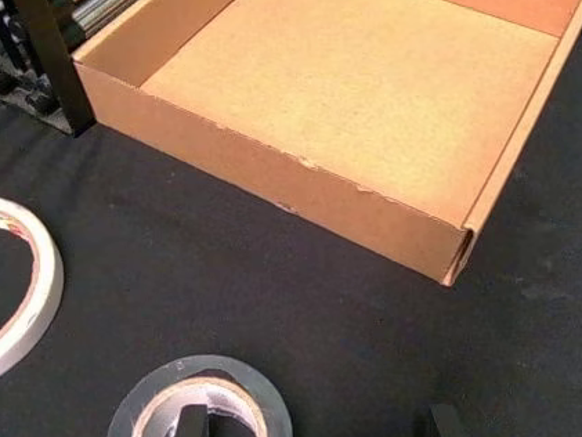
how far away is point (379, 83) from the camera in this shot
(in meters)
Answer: 0.302
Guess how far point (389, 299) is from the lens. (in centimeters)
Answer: 22.2
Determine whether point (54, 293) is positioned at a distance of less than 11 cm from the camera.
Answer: no
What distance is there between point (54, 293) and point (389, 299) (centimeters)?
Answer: 13.6
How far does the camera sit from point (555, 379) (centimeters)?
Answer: 20.0
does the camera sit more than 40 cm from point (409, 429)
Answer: no
